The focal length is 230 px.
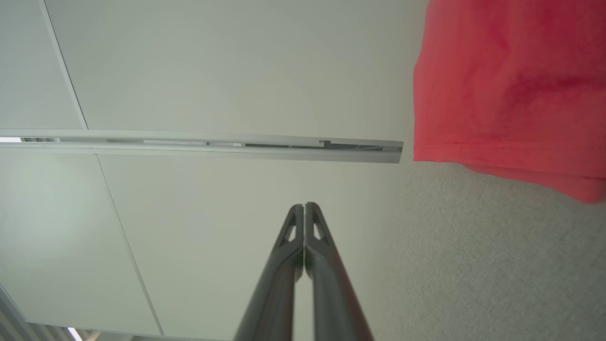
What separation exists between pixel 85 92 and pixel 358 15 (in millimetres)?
856

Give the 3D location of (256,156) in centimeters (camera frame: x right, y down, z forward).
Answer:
(-15.2, -10.2, 76.8)

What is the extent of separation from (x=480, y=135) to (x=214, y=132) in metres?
0.728

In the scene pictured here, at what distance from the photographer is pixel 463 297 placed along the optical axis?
0.684 feet

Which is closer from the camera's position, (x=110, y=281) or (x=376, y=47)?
(x=376, y=47)

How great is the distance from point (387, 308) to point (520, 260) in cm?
27.7

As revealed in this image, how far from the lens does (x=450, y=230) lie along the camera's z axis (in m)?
0.232

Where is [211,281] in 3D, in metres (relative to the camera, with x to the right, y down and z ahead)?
(-0.392, 0.402, 0.998)

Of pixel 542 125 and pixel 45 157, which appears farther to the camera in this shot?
pixel 45 157

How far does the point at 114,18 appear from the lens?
63.0 cm

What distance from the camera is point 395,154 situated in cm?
73.2

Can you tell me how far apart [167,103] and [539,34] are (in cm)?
83.0

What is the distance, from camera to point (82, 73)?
69.8cm

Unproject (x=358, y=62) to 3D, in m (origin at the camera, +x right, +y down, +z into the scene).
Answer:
(0.151, -0.339, 0.632)

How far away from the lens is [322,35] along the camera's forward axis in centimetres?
61.1

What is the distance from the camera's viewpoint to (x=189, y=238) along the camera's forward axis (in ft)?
3.016

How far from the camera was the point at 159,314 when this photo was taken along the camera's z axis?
1113mm

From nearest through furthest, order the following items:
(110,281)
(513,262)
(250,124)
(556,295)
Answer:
(556,295)
(513,262)
(250,124)
(110,281)

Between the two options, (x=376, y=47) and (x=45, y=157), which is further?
(x=45, y=157)

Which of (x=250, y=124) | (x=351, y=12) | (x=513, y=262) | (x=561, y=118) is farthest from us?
(x=250, y=124)

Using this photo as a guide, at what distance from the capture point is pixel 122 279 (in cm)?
104.7

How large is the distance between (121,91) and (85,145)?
267mm

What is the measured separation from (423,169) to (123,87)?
34.04 inches
